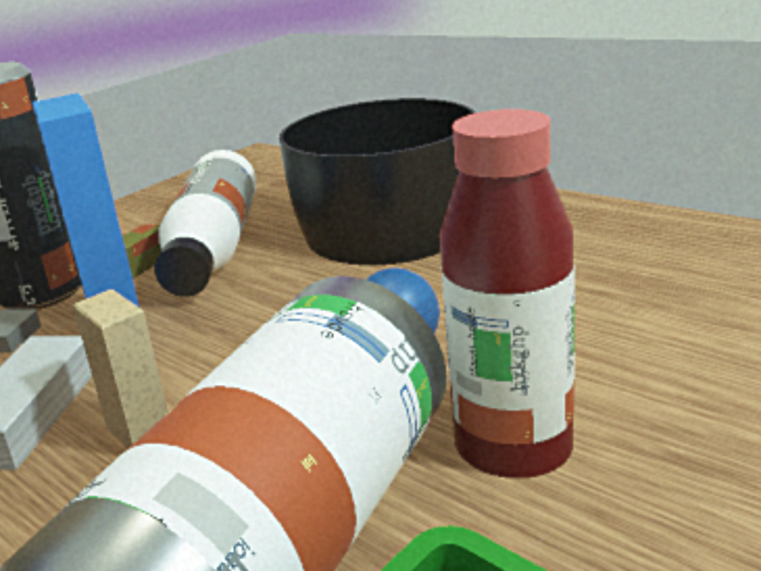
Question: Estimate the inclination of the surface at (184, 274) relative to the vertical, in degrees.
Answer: 0

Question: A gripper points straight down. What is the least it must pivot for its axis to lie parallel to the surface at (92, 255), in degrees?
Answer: 0

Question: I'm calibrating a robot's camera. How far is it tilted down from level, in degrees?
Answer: 27

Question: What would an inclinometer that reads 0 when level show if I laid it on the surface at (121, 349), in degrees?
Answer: 90

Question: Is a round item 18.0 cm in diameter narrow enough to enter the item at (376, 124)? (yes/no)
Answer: no

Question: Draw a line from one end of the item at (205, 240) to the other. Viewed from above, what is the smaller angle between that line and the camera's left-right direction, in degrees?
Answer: 89

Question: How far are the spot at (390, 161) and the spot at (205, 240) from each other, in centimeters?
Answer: 11.0

